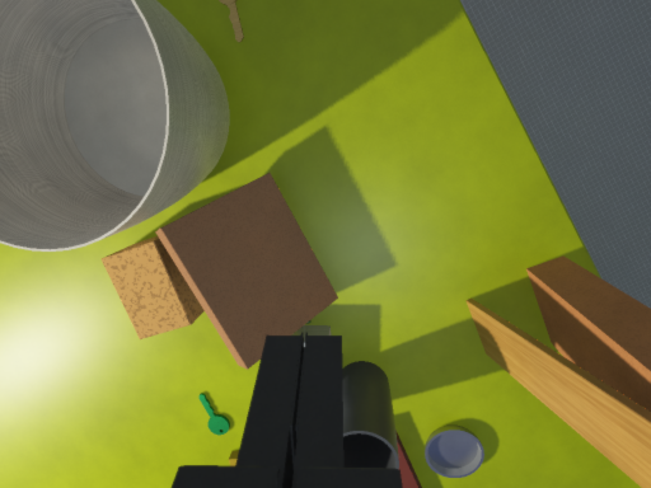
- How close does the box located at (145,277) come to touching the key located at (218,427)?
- approx. 88 millimetres
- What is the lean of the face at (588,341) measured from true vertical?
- approx. 0 degrees
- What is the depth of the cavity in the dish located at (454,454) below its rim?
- approx. 8 millimetres
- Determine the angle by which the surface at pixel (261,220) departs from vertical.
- approx. 48 degrees
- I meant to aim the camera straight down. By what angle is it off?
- approx. 16 degrees
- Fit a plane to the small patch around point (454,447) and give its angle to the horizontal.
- approx. 0 degrees
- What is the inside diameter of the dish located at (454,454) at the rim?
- approx. 50 millimetres
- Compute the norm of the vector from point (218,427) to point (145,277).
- approx. 186 millimetres
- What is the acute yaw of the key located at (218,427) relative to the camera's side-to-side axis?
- approx. 74 degrees
